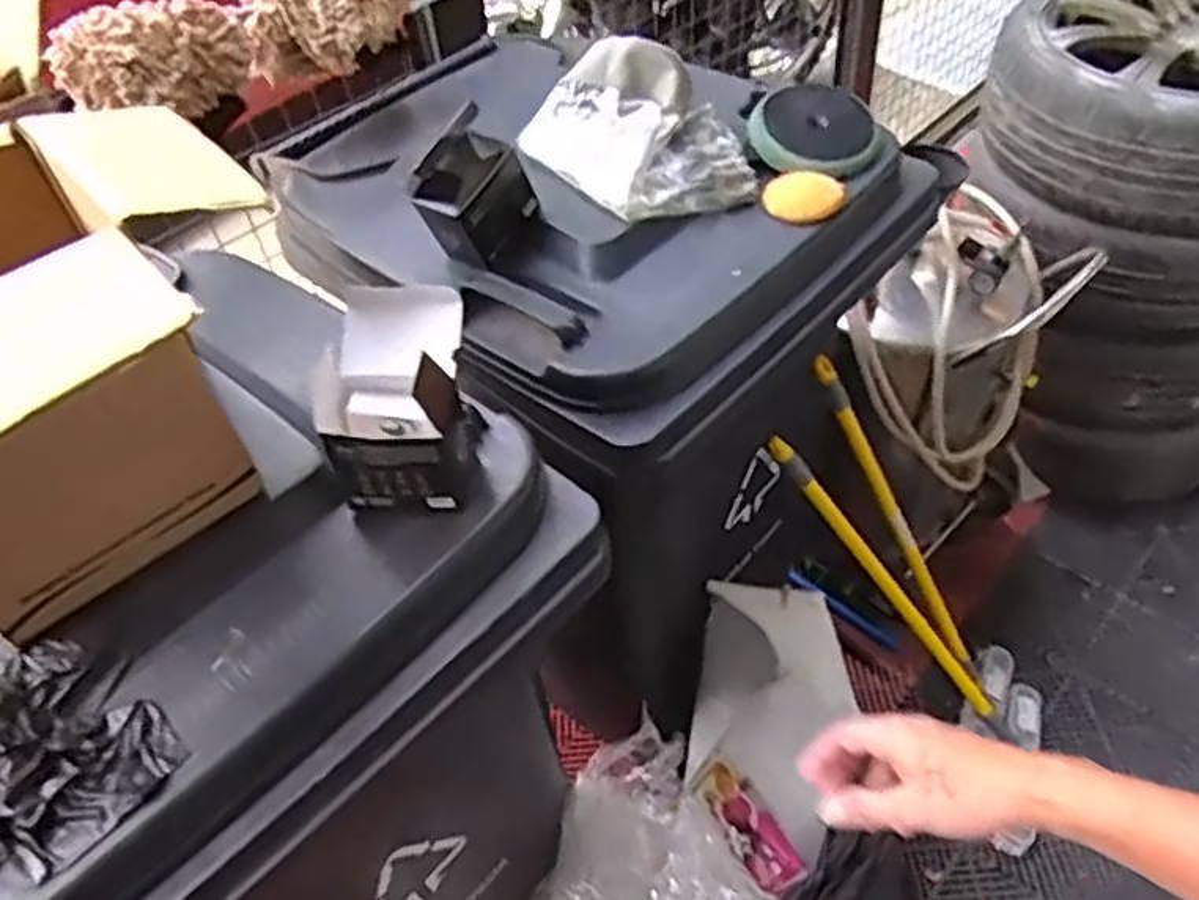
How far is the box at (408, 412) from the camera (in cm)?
70.8
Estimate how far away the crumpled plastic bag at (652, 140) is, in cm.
97.3
